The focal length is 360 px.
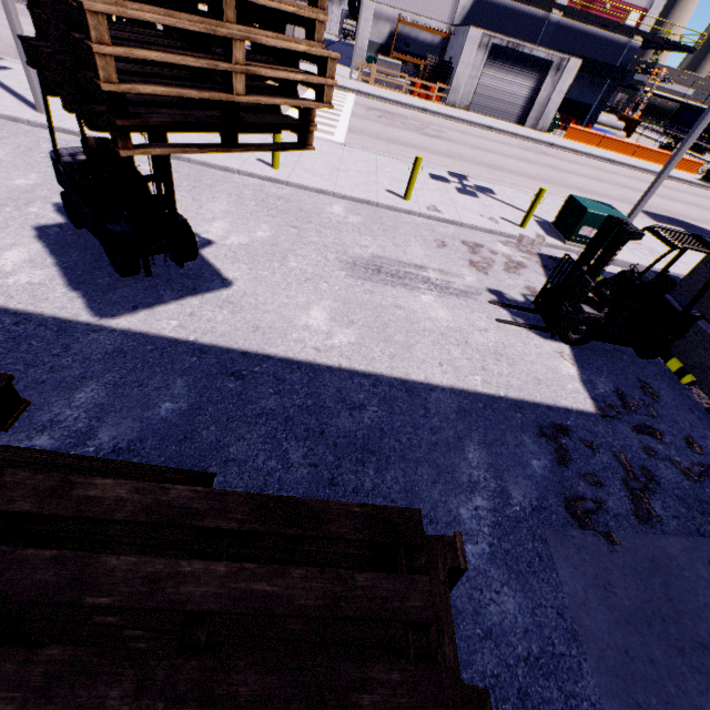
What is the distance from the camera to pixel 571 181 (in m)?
19.2

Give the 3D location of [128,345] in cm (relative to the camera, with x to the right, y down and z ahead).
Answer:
(-297, -12, 465)

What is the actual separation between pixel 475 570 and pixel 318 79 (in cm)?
488

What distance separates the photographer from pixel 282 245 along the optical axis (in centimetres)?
738

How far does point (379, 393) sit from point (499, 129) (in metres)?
29.2

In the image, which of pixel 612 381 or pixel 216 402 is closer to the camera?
pixel 216 402

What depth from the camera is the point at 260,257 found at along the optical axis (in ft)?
22.5

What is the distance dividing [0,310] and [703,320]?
1181cm

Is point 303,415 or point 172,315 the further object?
point 172,315

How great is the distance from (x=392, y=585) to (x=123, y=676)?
1.02 m

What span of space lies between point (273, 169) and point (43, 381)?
27.2 feet

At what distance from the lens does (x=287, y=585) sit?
1.49 m

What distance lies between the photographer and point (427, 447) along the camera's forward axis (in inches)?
177

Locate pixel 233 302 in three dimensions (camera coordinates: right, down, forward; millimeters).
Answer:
(-1964, -852, 5738)

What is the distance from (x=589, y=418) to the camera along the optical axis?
18.2 feet

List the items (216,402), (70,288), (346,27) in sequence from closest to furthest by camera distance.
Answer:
(216,402), (70,288), (346,27)

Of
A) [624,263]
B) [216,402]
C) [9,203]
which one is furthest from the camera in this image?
[624,263]

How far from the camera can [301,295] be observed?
6.26 m

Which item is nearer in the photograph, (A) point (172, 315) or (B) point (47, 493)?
(B) point (47, 493)

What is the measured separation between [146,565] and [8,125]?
12407mm

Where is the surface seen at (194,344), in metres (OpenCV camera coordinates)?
(-2.22, -0.15, 4.91)

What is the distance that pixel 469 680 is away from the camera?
2924mm

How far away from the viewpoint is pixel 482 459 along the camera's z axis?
4551mm
